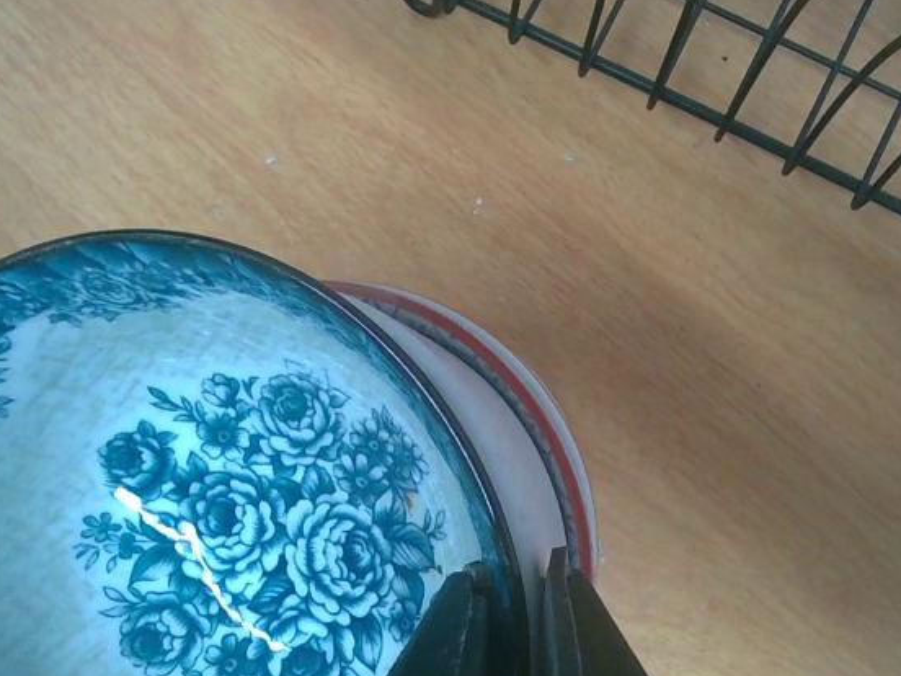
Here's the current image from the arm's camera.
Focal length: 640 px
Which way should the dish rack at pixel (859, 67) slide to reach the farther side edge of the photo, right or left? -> Left
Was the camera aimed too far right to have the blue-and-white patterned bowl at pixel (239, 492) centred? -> Yes
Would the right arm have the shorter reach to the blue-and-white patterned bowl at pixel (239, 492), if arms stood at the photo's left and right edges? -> No
